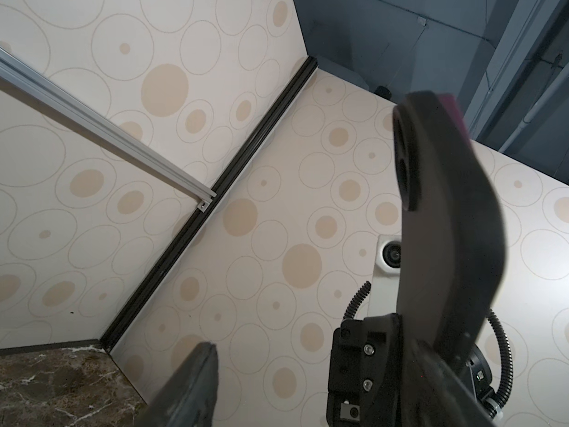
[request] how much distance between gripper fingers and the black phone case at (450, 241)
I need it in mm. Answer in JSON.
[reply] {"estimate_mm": 54}
